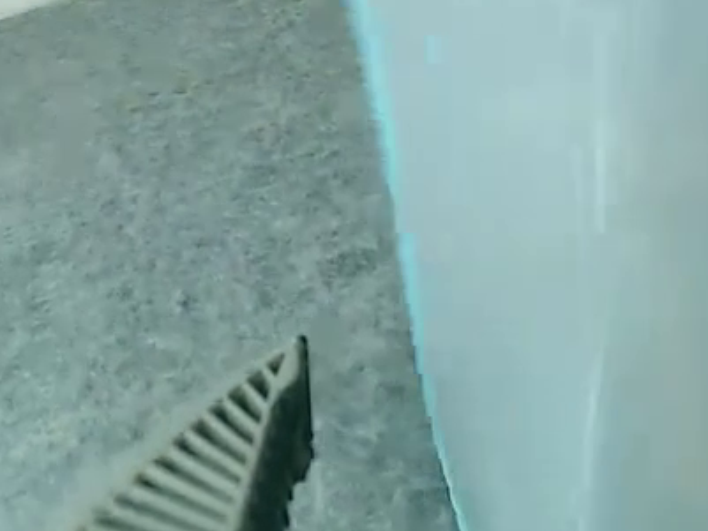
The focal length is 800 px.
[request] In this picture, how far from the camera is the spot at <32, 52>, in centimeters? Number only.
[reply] 38.5
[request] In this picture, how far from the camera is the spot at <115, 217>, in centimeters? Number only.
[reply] 31.6
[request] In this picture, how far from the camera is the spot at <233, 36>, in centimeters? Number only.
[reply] 36.0
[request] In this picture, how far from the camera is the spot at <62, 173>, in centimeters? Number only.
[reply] 33.5
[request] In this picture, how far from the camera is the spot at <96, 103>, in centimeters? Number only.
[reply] 35.5
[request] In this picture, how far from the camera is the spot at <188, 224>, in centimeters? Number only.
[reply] 30.6
